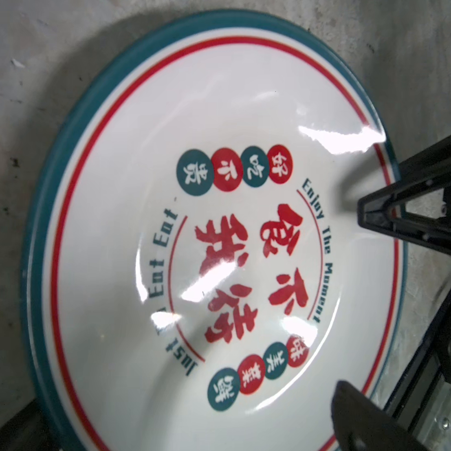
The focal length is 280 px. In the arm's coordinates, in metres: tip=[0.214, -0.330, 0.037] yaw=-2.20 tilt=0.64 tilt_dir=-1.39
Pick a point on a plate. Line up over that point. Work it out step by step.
Plate: at (216, 111)
Where the gripper would land: (171, 365)
Error right in the picture: about 0.019 m
Error up in the picture: about 0.101 m
Picture right, in the arm's axes = (cos(yaw), sin(yaw)) = (cos(-2.20), sin(-2.20)) = (-0.589, -0.808)
Picture up, in the arm's axes = (-sin(yaw), cos(yaw)) = (0.808, -0.589)
Move = error right * picture right + error up * picture up = 0.019 * (-0.589, -0.808) + 0.101 * (0.808, -0.589) = (0.070, -0.075) m
Goal = tip + move = (0.214, -0.330) + (0.070, -0.075) = (0.284, -0.405) m
Length of the move = sqrt(0.070^2 + (-0.075)^2) = 0.103 m
Lined up already (within 0.02 m)? 0.103 >= 0.02, so no
